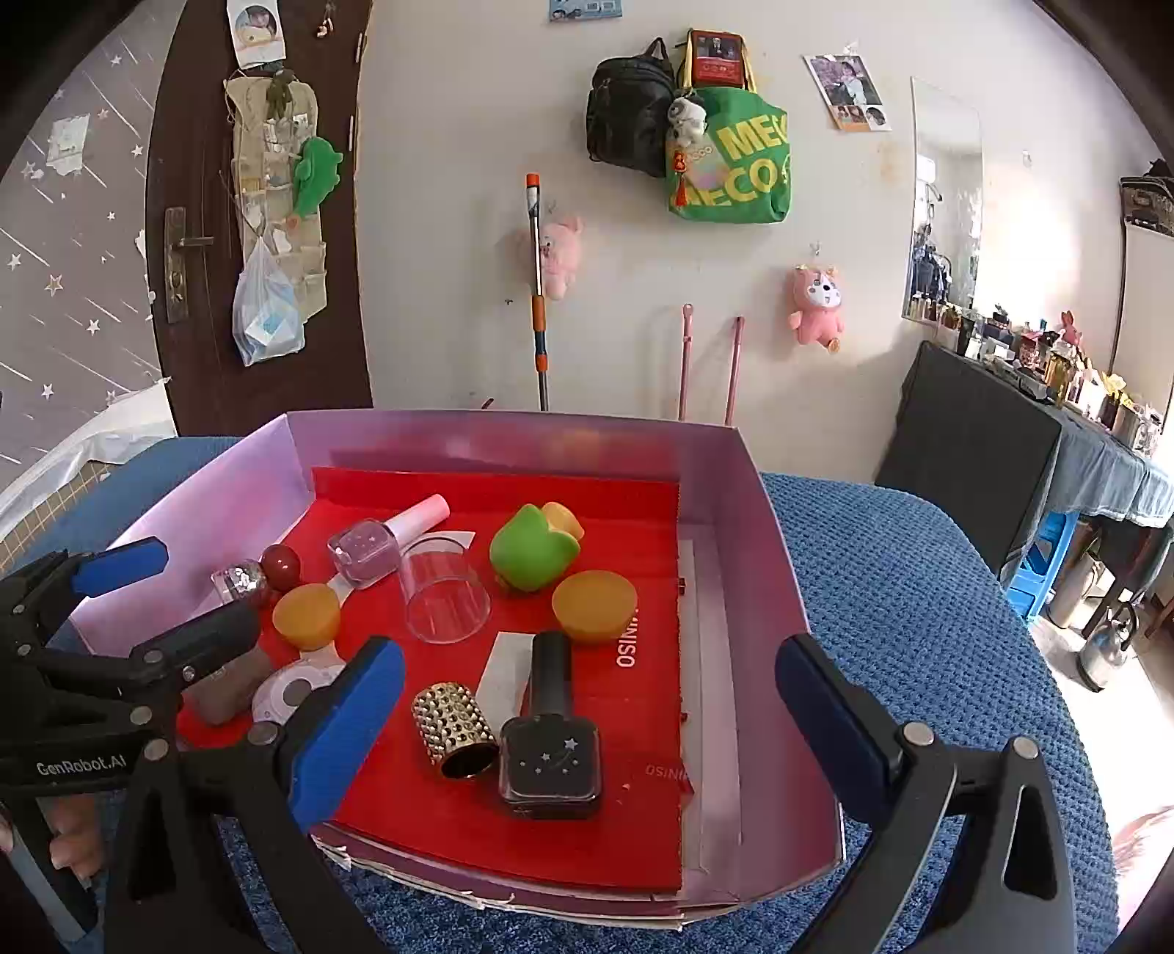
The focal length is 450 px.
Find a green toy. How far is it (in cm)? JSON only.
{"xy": [532, 551], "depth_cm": 21.9}
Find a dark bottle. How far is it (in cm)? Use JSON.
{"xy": [552, 776], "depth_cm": 12.6}
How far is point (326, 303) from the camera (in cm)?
107.4
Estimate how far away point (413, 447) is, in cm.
27.2
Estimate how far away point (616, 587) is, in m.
0.20
